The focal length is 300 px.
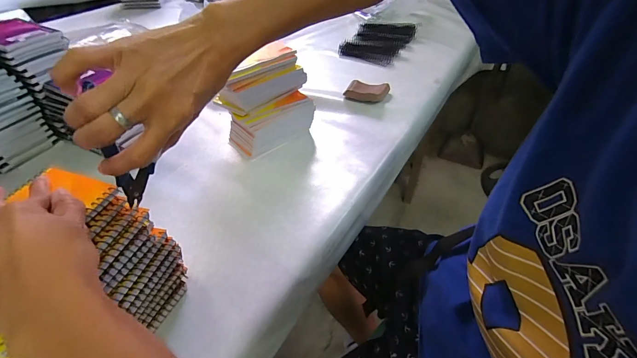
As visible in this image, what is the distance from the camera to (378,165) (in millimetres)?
512

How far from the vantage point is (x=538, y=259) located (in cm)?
24.6

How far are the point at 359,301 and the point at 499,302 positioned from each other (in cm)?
41.6

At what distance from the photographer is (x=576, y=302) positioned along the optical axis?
21.7 cm

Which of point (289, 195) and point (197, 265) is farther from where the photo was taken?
point (289, 195)

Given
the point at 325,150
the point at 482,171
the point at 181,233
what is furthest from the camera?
the point at 482,171

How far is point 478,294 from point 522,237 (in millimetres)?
81

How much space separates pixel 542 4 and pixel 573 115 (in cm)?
8.6

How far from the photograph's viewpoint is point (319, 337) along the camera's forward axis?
112.2cm

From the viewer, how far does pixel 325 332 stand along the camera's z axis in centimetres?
113.2

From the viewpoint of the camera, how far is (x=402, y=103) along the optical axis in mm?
655

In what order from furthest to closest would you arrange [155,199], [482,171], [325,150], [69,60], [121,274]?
[482,171]
[325,150]
[155,199]
[121,274]
[69,60]

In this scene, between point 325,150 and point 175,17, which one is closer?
point 325,150

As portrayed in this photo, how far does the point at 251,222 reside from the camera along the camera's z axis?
42.4 centimetres

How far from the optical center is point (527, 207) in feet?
0.815

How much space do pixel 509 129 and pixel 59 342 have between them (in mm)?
2140

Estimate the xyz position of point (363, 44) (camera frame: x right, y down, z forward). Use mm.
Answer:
(127, -381, 860)

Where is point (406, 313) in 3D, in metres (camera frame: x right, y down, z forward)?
(0.136, 0.209, 0.471)

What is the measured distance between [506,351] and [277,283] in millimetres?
230

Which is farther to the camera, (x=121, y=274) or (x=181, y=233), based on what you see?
(x=181, y=233)

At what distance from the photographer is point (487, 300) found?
28.6 centimetres

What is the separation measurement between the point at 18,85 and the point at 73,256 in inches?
19.08

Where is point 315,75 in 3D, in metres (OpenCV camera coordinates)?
(-0.008, -0.254, 0.747)
